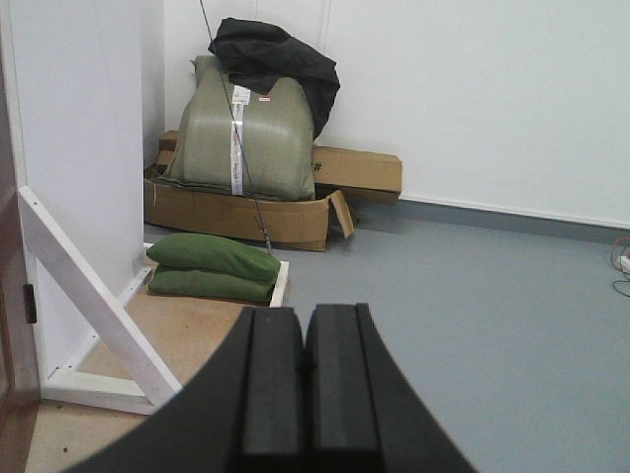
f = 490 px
Report the depth value at the cardboard box at <227, 211>. I need it in cm. Roughly is fine. Say it as you would aloud. two hundred eleven centimetres
Given the point at <81, 127> and the point at <604, 43>, return the one farther from the camera. the point at <604, 43>
Does the big green sack at <241, 129> sit beyond the 400 centimetres mark from the camera? Answer yes or no. no
How far is the black cloth at <281, 53> from where the picture was taken? I need it in cm. Roughly is fine. Say it as you would aloud. two hundred eight centimetres
